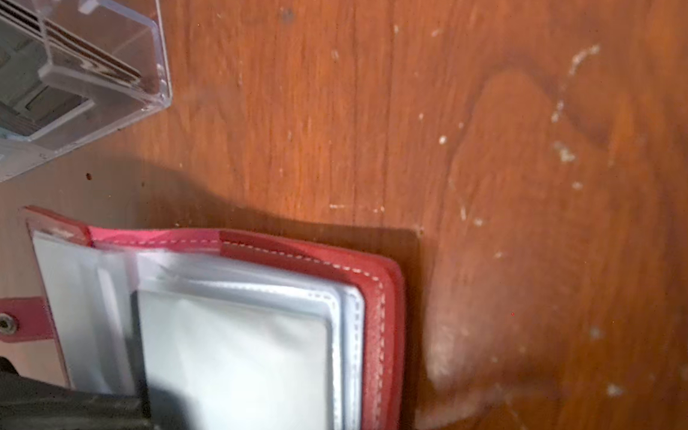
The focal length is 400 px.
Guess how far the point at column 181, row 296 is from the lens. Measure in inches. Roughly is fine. Roughly 4 inches
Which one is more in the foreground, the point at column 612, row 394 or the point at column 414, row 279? The point at column 612, row 394
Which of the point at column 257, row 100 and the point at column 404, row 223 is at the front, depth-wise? The point at column 404, row 223
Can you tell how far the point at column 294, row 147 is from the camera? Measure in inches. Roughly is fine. Roughly 4 inches
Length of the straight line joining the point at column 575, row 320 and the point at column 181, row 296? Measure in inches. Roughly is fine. Roughly 4 inches
